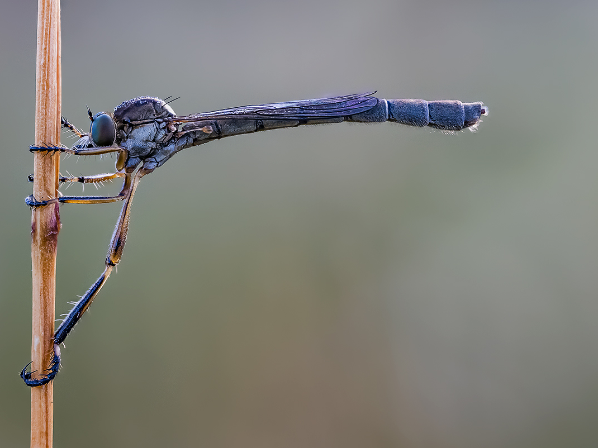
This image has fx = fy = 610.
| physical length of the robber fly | 1.7 centimetres |
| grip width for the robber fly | 0.2 centimetres |
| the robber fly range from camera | 2.2 centimetres |
